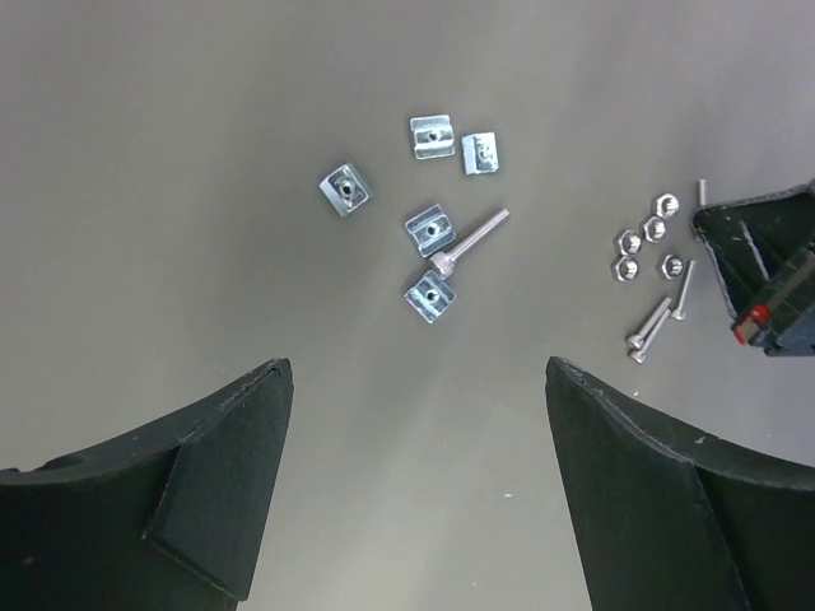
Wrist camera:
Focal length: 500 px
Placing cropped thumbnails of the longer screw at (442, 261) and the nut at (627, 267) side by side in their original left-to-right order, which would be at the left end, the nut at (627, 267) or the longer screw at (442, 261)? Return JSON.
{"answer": "the longer screw"}
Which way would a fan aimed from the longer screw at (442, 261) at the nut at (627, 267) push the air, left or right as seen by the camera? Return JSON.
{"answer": "right"}
